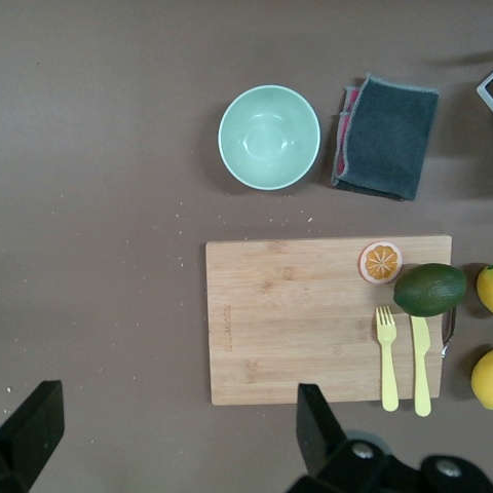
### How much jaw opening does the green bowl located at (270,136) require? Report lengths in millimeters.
Somewhere near 119 mm.

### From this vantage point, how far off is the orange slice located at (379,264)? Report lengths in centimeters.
About 52.7 cm from the camera.

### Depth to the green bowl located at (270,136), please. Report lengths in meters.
I'd estimate 0.501 m.

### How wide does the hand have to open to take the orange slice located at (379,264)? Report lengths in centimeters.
Around 5.7 cm across.

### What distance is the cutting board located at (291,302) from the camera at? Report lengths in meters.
0.542 m from the camera.

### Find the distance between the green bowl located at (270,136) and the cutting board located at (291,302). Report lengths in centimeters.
Estimated: 22.2 cm.

